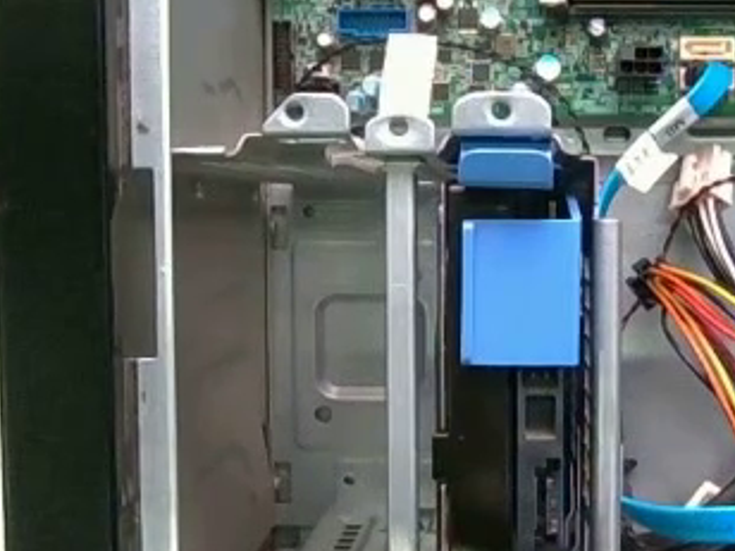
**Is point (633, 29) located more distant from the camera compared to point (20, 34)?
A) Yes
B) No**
A

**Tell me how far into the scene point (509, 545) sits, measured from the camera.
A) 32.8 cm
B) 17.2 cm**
B

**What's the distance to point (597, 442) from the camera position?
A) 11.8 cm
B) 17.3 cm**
B

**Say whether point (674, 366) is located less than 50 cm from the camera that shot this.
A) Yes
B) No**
A

